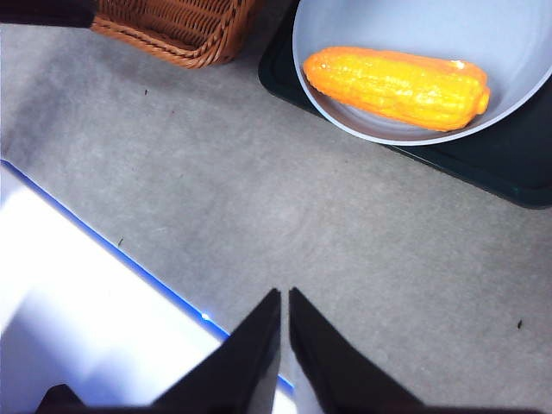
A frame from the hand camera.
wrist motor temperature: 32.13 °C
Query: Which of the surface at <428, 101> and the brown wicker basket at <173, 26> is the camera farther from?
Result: the brown wicker basket at <173, 26>
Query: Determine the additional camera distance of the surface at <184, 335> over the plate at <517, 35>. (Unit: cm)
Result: 6.2 centimetres
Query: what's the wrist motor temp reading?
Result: The wrist motor temperature is 32.13 °C.
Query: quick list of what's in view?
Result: A toy corn cob in a round grey dish, a black tray, a brown wicker basket, a white blue-edged surface, some dark out-of-focus objects at the edges and the dark gripper fingers over a grey surface.
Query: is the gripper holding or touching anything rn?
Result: No, the gripper doesn't appear to be holding or touching anything.
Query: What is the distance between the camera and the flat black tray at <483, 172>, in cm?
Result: 27.7 centimetres
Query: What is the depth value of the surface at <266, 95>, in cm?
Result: 36.1 centimetres
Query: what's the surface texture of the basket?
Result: Woven wicker
